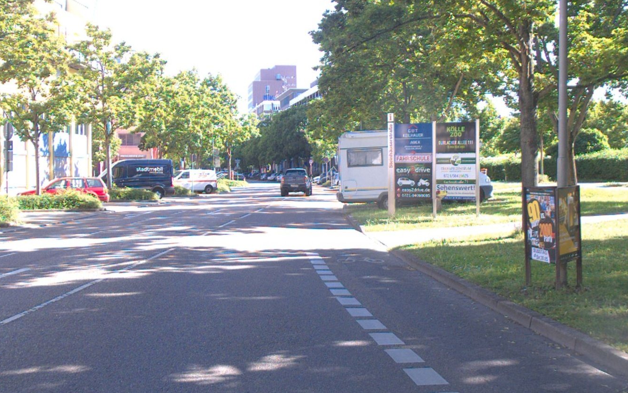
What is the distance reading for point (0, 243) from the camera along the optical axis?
19.1 metres

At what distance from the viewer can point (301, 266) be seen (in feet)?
43.4

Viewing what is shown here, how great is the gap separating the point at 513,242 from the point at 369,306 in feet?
22.7

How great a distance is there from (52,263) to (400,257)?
6476mm

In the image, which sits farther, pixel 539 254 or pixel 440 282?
pixel 440 282

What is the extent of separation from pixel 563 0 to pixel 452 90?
60.3 ft

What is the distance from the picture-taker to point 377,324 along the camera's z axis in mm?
8150

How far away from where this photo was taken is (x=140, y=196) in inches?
1782

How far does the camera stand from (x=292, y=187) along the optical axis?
51.2 meters

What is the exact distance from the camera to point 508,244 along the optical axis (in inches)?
590

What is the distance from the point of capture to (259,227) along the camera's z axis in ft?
72.1

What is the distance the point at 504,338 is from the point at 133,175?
41.3m

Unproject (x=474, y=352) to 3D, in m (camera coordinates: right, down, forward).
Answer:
(1.42, 1.31, 6.80)

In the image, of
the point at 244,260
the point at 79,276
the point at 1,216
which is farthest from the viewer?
the point at 1,216

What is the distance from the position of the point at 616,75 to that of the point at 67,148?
152 ft

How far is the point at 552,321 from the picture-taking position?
7.74m

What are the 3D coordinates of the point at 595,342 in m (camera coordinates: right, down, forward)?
(2.48, 1.22, 6.83)

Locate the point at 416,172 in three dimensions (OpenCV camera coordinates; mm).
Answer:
(3200, -705, 23969)

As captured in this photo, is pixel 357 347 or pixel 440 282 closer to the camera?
pixel 357 347

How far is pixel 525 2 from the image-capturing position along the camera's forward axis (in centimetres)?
1400

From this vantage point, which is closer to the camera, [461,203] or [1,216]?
[1,216]

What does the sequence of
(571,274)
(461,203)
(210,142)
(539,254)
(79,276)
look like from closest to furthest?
(539,254)
(571,274)
(79,276)
(461,203)
(210,142)

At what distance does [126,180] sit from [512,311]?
4022cm
